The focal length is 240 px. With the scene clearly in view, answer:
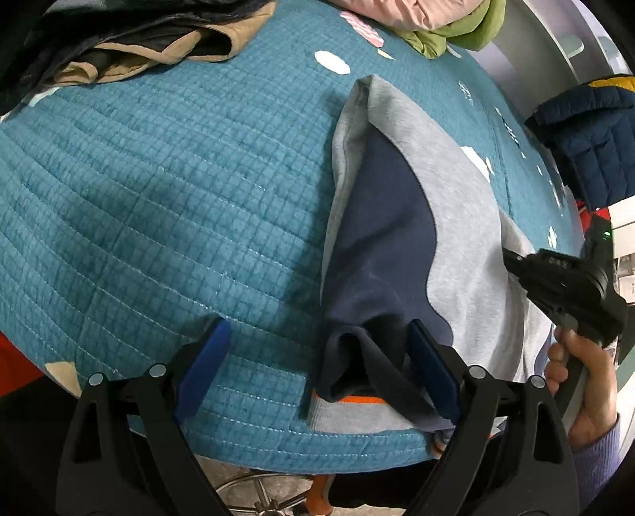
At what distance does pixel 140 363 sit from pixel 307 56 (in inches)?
10.55

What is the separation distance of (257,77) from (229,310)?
6.56 inches

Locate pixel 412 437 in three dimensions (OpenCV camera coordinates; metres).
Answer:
(0.076, 0.143, 0.144)

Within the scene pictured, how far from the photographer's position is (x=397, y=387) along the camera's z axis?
0.314 ft

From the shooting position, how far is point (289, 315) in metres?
0.125

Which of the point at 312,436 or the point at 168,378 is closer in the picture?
the point at 168,378

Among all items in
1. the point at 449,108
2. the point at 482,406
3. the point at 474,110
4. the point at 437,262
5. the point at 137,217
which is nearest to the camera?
the point at 482,406

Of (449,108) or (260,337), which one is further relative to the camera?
(449,108)

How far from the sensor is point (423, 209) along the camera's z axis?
0.431 ft

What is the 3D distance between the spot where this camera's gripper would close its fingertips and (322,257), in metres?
0.035

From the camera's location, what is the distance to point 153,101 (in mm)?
109

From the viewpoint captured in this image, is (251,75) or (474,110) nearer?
(251,75)

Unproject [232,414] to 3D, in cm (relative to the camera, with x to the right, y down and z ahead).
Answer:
(-4.4, 8.1, 10.1)

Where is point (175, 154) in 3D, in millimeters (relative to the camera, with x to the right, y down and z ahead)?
(-81, -58, 113)

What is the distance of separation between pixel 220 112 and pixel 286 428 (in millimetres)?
194

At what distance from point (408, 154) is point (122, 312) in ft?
0.590

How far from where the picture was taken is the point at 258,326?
117 mm

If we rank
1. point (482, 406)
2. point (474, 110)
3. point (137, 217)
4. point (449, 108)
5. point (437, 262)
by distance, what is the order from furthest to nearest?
point (474, 110)
point (449, 108)
point (437, 262)
point (137, 217)
point (482, 406)

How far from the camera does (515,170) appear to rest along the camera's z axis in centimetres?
36.5

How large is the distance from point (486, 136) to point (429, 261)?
377mm

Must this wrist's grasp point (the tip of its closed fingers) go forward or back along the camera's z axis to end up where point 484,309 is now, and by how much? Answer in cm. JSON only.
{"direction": "forward", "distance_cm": 3.3}

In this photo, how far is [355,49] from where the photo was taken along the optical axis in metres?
0.211

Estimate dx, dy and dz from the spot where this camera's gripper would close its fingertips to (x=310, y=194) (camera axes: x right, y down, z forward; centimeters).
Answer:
(-0.4, -7.2, 1.4)

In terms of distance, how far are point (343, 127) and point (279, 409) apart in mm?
183

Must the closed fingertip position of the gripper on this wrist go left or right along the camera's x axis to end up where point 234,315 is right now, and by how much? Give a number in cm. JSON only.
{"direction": "left", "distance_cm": 4.0}

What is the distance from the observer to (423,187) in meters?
0.133

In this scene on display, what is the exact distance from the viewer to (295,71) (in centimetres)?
16.2
